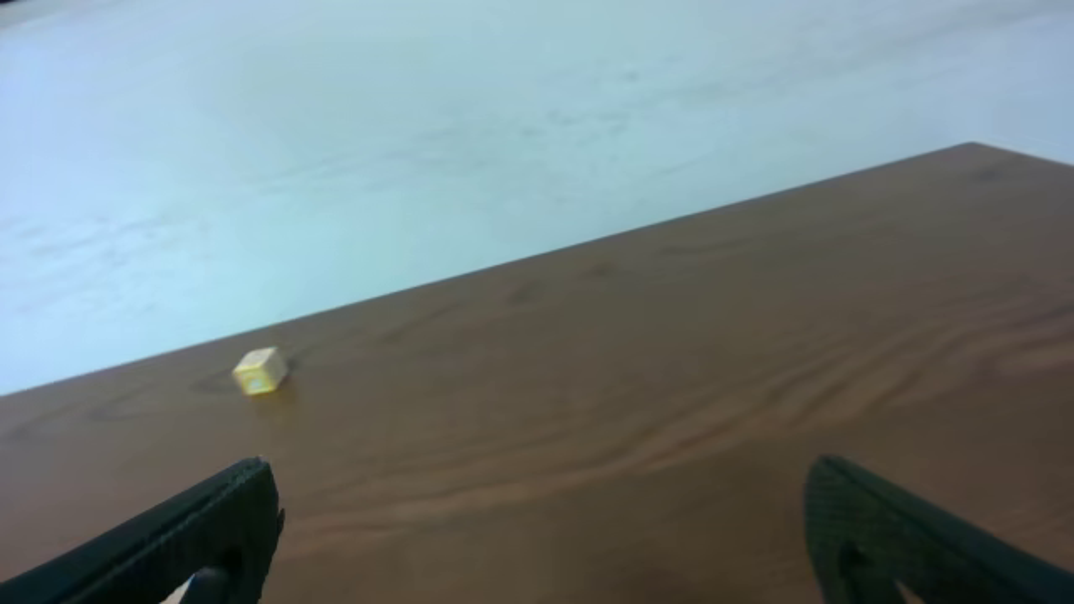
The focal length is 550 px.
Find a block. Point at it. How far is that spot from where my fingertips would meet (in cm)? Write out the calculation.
Where the fingertips would meet: at (530, 499), depth ≈ 9.5 cm
Block: at (259, 371), depth ≈ 49.5 cm
Forward = object depth − fingertip depth = 49.5 − 9.5 = 40.0 cm
Right of the fingertips ≈ -24.9 cm
Down from the fingertips ≈ 3.1 cm
Total distance = √(forward² + right² + down²) = √(40.0² + (-24.9)² + 3.1²) = 47.2 cm
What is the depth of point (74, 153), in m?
0.567
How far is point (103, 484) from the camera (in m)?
0.441
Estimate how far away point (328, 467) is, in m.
0.394
